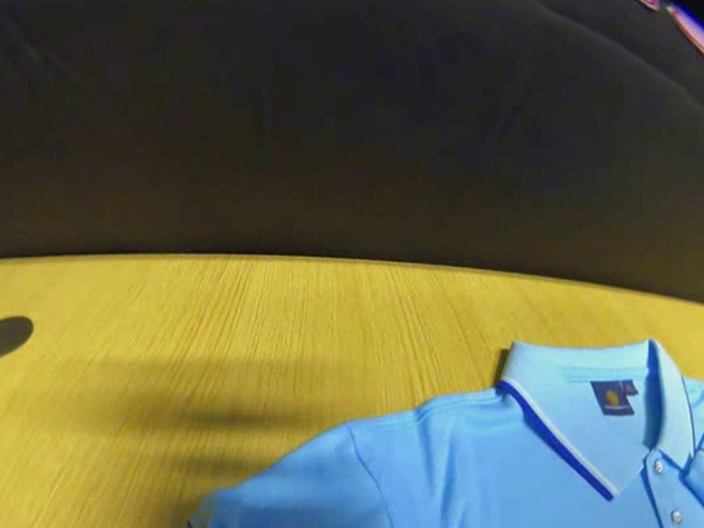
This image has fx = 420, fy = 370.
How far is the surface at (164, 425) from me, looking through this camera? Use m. Around 0.164 metres
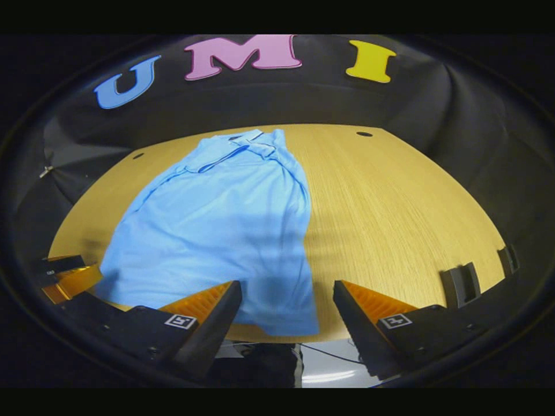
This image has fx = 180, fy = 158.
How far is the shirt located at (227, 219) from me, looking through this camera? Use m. Around 0.245 metres
